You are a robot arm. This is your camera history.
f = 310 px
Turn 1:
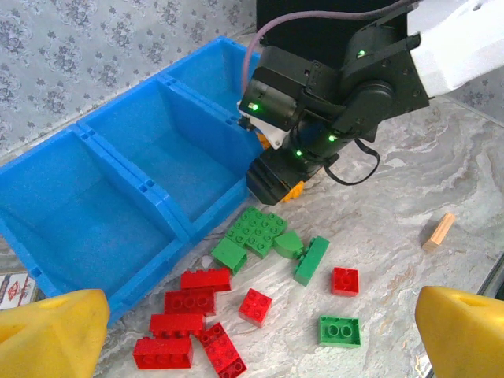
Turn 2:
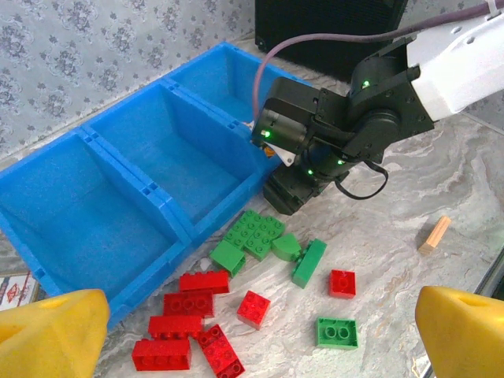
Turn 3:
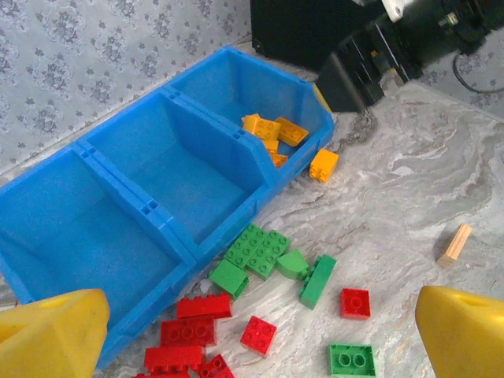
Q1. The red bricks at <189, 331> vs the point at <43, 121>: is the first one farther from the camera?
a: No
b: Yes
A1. a

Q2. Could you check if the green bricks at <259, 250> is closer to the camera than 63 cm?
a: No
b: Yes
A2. b

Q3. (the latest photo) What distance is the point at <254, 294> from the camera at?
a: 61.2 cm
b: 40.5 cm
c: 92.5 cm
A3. b

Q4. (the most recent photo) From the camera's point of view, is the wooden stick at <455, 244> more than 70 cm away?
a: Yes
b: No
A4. b

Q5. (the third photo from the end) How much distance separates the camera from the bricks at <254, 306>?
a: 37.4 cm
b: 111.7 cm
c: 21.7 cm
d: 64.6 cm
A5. a

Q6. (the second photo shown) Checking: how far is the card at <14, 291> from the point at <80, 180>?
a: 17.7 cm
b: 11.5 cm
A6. a

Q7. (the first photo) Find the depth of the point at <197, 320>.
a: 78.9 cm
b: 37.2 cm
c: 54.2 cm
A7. b

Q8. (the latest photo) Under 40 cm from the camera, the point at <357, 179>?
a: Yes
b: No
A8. b

